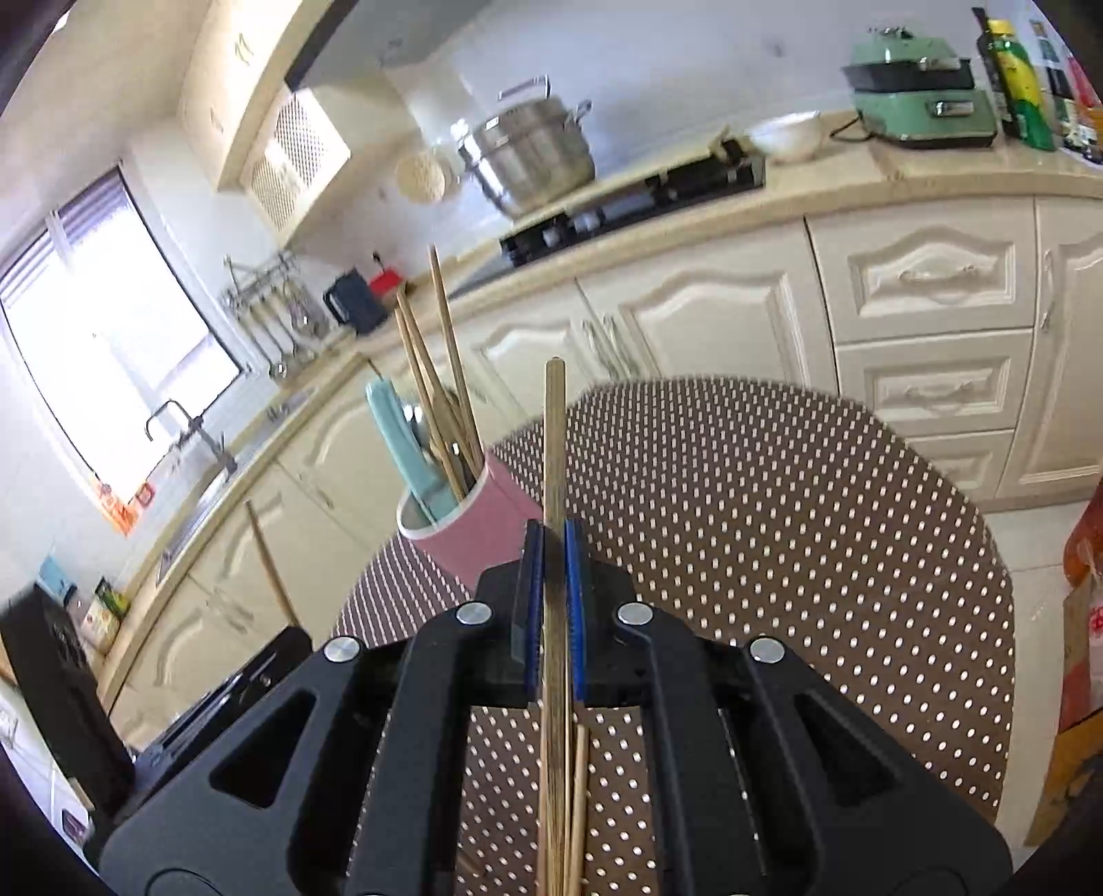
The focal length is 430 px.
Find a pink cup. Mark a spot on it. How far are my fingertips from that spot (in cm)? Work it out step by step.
Where the fingertips would meet: pixel (557, 541), depth ≈ 12.9 cm
Pink cup: pixel (480, 533), depth ≈ 25.2 cm
Forward = object depth - fingertip depth = 25.2 - 12.9 = 12.3 cm
Right of the fingertips ≈ -4.6 cm
Down from the fingertips ≈ 3.0 cm
Straight-line distance = √(forward² + right² + down²) = √(12.3² + (-4.6)² + 3.0²) = 13.5 cm
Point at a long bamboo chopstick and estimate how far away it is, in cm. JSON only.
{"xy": [449, 468], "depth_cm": 29.6}
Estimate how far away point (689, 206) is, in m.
0.606
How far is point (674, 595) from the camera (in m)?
0.248
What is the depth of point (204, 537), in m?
0.802
